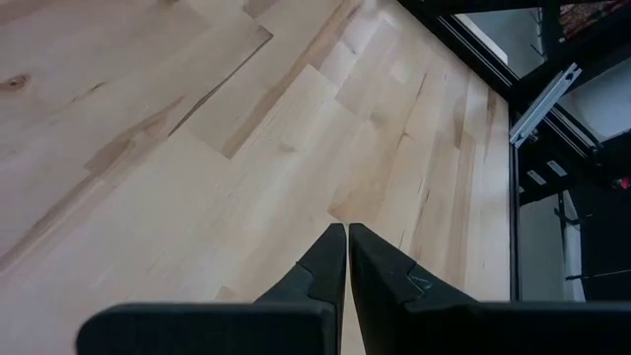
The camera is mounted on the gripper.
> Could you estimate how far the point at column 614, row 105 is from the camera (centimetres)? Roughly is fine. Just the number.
347
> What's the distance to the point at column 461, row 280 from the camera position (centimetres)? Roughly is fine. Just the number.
32
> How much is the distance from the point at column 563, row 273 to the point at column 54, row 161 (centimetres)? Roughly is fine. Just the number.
271
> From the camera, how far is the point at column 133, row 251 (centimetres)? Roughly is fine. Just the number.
19
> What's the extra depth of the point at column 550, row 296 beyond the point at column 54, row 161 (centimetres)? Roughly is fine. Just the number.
174
